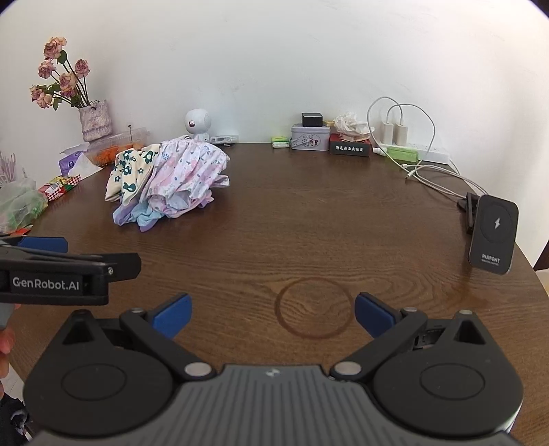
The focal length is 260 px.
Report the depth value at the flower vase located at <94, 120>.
70.9 cm
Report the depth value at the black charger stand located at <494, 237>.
21.8 cm
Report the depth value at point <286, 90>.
64.8 cm
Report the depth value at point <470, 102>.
50.9 cm
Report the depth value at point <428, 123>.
59.0 cm
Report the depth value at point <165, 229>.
36.2 cm
